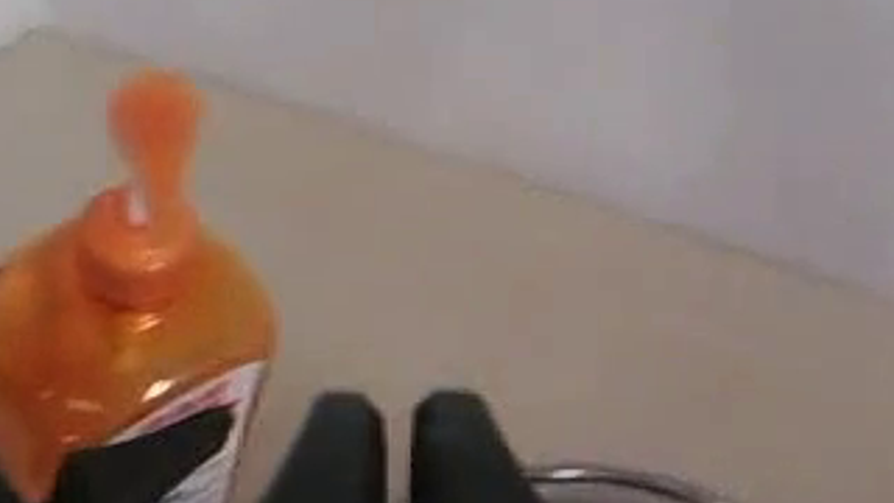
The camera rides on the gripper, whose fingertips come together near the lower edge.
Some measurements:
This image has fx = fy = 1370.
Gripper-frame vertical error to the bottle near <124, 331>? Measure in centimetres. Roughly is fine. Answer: down: 12
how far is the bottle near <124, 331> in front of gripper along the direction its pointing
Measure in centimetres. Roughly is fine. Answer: 24
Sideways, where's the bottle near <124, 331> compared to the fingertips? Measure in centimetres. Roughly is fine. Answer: left: 8
